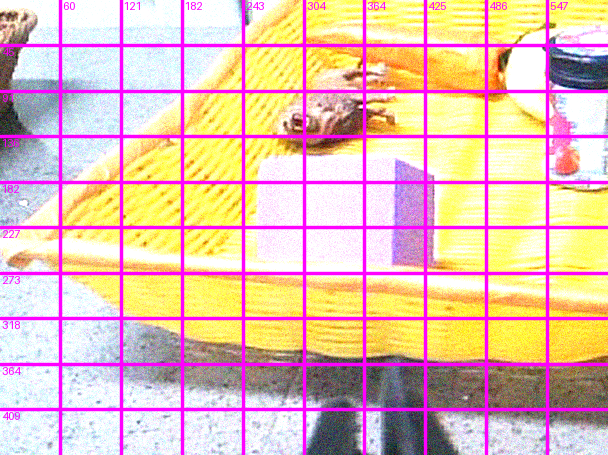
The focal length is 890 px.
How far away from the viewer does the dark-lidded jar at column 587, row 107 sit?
18 inches.
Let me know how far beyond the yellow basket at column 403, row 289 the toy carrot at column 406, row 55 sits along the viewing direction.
11 inches.
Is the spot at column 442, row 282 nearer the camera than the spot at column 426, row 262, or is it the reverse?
The spot at column 442, row 282.
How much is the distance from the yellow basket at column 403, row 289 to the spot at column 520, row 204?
7 inches.
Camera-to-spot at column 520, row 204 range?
19 inches.
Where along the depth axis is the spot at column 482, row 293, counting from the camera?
12 inches.
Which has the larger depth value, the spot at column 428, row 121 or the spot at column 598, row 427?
The spot at column 428, row 121.
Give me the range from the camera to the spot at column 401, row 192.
14 inches.
